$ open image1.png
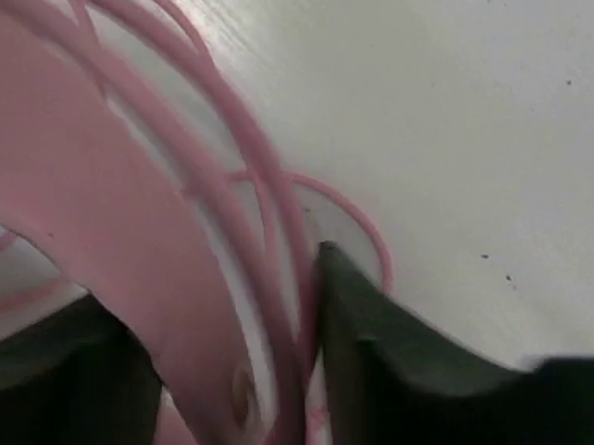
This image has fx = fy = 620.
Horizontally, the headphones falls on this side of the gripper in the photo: left
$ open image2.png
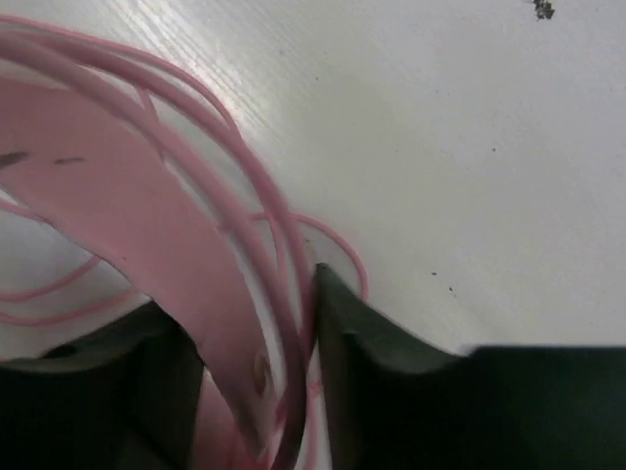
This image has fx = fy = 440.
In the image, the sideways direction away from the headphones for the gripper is right.
